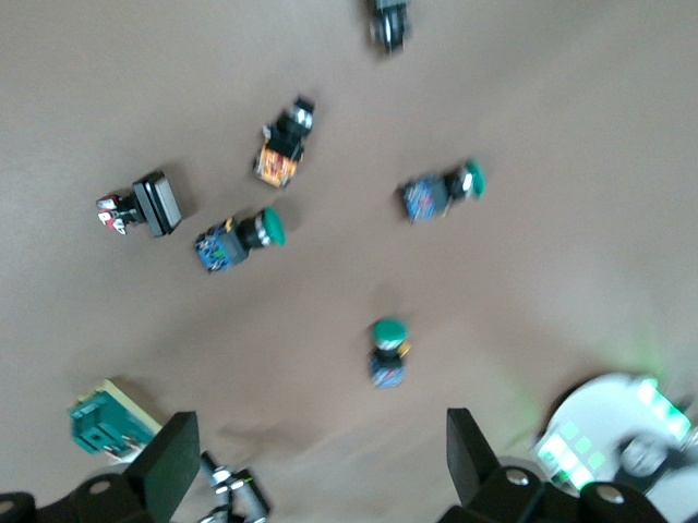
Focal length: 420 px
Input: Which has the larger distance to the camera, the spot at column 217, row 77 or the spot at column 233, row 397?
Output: The spot at column 233, row 397
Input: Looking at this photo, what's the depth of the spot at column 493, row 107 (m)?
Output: About 0.406 metres
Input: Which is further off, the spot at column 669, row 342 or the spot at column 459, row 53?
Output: The spot at column 669, row 342
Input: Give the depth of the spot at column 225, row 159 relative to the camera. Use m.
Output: About 0.378 metres
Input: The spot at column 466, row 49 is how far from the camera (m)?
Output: About 0.378 metres
